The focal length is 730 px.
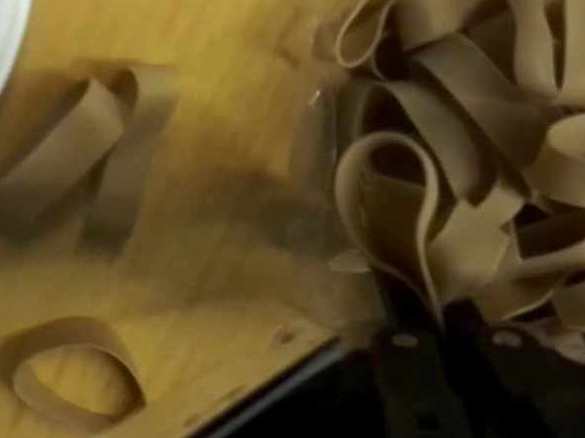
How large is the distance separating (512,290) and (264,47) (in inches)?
3.93

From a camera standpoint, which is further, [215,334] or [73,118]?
[215,334]

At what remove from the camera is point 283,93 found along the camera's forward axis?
219mm

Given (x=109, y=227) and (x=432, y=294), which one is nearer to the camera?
(x=432, y=294)

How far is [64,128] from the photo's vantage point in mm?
193

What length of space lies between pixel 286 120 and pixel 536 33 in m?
0.080

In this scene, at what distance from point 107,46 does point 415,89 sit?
0.285ft

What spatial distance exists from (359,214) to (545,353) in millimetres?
51

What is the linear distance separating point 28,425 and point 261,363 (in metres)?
0.158

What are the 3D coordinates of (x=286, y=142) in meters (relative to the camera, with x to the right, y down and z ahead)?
(-0.002, -0.024, 0.226)

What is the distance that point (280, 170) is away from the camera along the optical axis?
0.229 meters

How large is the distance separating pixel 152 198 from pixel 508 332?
12.7 cm

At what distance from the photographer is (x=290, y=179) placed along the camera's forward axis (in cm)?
23.1

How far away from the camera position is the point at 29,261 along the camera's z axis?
0.224 meters

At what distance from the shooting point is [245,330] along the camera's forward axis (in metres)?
0.250

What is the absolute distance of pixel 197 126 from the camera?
217 millimetres

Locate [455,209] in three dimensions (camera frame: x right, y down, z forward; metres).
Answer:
(0.035, -0.002, 0.158)

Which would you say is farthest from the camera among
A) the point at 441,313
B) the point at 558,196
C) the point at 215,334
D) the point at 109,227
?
the point at 215,334

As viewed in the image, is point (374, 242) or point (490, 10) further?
point (490, 10)

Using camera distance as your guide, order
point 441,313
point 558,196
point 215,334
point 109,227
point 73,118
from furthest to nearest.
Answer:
1. point 215,334
2. point 109,227
3. point 73,118
4. point 558,196
5. point 441,313

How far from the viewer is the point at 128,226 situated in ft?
0.727

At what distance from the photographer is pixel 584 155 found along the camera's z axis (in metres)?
0.164

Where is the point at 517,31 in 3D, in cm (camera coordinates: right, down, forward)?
(5.2, -4.3, 17.0)
